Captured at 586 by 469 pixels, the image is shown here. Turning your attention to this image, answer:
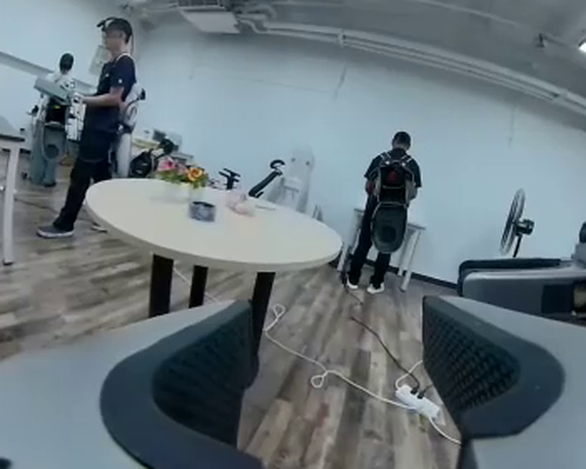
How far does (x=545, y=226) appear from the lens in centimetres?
254.2

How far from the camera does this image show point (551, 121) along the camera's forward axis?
2250mm

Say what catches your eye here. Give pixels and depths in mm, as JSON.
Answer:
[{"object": "tiny grey roll", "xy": [204, 209], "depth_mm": 845}]

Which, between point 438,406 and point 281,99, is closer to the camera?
point 438,406

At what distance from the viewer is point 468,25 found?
209.6cm

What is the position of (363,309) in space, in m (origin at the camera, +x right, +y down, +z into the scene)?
(0.597, 0.678, 2.183)

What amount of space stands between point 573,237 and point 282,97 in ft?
16.306

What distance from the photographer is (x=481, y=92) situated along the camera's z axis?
2544mm

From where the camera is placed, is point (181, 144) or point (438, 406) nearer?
point (438, 406)

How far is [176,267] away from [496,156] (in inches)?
156.98

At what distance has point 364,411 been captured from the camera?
1116 millimetres

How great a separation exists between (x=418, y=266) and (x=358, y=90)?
8.616 ft

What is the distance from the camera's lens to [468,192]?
284.0 cm

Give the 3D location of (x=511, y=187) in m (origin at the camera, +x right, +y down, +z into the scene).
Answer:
(2.969, -0.528, 2.633)

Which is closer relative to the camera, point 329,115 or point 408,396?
point 408,396

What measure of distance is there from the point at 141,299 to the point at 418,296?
8.637ft

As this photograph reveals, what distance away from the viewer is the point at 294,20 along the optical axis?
2999 millimetres

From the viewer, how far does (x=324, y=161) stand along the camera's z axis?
339.1 cm
